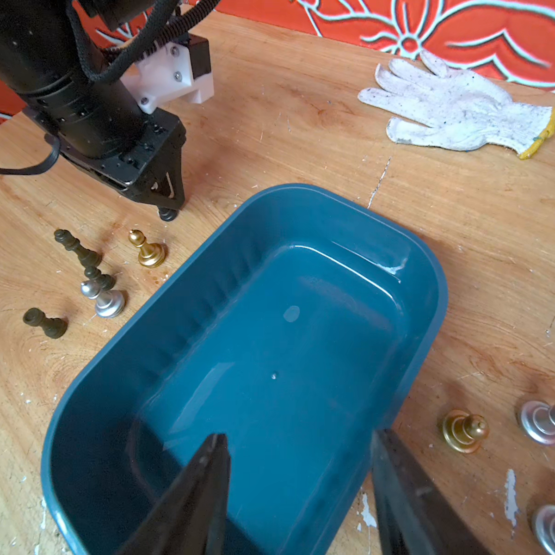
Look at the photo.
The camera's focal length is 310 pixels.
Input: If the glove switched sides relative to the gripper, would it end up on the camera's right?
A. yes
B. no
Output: B
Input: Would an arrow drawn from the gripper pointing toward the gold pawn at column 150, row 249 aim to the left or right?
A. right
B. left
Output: B
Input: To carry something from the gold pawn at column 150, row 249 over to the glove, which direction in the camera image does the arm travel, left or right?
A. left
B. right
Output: B
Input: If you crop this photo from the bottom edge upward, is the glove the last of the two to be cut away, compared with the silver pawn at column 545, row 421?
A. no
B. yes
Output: B
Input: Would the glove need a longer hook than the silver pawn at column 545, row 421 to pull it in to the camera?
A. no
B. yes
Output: B
